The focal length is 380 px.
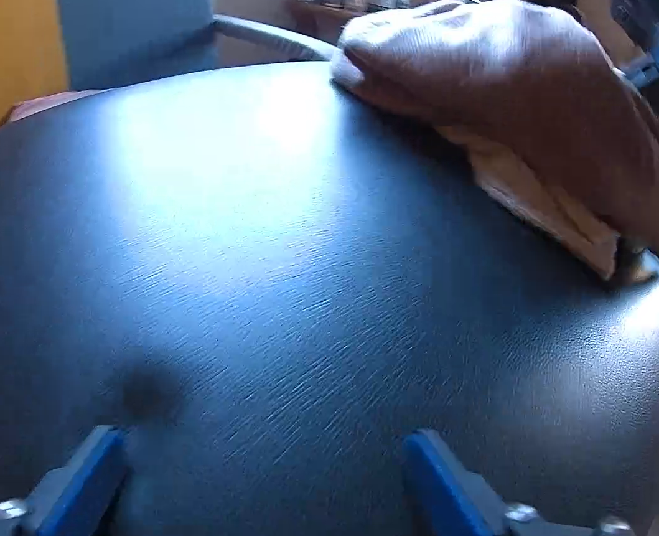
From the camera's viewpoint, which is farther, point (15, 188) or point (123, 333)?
point (15, 188)

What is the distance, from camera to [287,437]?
0.123 metres

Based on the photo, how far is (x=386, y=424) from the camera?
0.133 meters

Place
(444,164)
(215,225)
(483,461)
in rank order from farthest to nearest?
1. (444,164)
2. (215,225)
3. (483,461)

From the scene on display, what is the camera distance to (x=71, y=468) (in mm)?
74

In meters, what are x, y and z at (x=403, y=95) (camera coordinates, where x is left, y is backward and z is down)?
(-0.076, -0.341, -0.168)

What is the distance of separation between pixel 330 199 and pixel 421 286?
0.251 feet

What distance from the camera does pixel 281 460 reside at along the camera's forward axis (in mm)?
116

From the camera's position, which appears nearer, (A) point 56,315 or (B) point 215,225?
(A) point 56,315

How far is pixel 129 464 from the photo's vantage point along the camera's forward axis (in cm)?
10.2

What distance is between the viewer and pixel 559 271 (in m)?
0.224

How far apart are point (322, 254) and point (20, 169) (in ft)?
0.790

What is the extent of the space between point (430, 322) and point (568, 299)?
10.9cm

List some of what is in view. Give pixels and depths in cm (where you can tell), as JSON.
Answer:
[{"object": "chair", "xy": [49, 12]}, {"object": "pink ribbed knit sweater", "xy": [509, 93]}, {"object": "black table", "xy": [211, 261], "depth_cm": 17.6}]

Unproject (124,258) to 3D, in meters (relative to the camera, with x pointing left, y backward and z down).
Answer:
(0.100, -0.169, -0.007)

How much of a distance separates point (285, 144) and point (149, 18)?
0.681m

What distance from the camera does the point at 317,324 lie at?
0.531 feet

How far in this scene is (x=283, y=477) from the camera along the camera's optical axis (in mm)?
112
